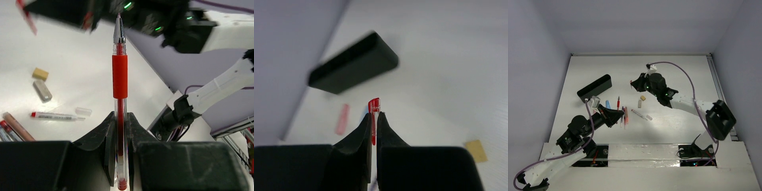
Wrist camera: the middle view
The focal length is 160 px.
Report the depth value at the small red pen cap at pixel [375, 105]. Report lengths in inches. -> 5.7
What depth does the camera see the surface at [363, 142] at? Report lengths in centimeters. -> 8.1
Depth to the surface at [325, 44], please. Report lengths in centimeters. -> 63.0
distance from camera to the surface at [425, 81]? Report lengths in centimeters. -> 34.3
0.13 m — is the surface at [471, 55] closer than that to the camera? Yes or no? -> no
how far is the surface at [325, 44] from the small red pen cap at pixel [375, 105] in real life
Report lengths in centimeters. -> 57.6
